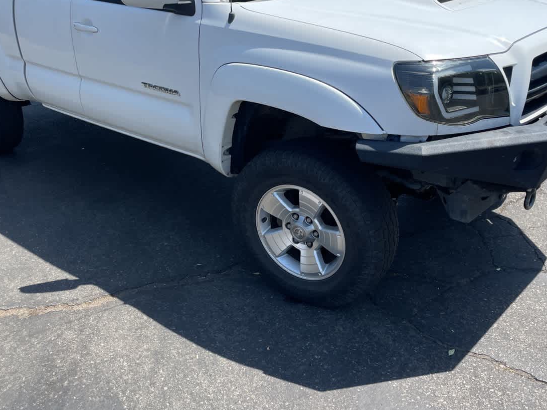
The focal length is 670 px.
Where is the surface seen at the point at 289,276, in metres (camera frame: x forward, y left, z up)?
(3.57, -0.08, -0.38)

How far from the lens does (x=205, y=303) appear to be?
363cm

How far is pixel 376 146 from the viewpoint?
9.53 ft

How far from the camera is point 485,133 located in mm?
2922

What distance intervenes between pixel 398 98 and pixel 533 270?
158 centimetres

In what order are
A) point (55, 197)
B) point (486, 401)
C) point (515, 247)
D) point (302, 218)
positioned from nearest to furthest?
point (486, 401) < point (302, 218) < point (515, 247) < point (55, 197)

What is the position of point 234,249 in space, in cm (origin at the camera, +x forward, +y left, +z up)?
(419, 24, -27)

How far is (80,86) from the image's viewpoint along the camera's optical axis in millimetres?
4395

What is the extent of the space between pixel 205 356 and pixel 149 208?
1763 millimetres

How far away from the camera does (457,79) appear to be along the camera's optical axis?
2878 millimetres

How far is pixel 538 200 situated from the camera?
15.3ft

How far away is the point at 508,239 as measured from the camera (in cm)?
417

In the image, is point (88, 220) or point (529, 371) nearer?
point (529, 371)

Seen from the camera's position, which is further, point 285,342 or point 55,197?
point 55,197

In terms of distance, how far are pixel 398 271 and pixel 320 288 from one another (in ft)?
2.07

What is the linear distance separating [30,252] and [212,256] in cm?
115

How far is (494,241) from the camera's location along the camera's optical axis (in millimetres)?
4154

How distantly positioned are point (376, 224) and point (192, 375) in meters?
1.09

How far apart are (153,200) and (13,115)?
1563 millimetres

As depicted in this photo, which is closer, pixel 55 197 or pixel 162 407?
pixel 162 407

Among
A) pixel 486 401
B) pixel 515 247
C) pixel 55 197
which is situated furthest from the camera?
pixel 55 197

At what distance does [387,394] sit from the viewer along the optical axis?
296cm

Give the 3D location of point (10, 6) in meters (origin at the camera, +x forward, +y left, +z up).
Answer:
(4.69, 1.87, 1.41)
